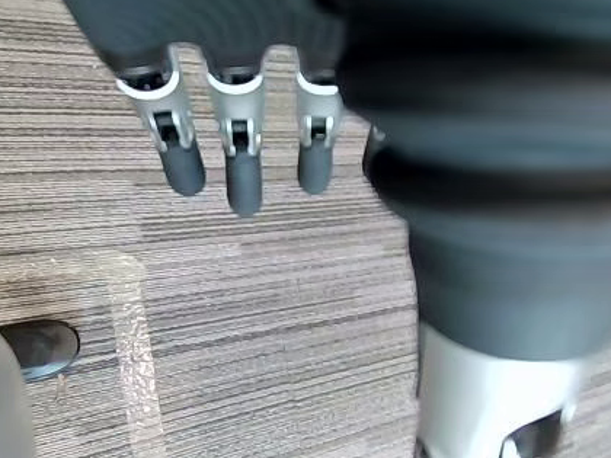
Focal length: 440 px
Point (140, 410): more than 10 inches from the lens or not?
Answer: yes
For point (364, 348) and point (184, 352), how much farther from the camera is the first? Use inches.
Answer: I'd say 5 inches.
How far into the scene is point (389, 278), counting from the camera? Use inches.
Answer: Estimated at 29 inches.
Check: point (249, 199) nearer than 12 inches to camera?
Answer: yes
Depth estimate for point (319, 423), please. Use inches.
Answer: I'd say 24 inches.
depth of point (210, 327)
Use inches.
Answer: Point (210, 327) sits about 23 inches away.
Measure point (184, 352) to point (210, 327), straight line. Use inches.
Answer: Looks like 2 inches.
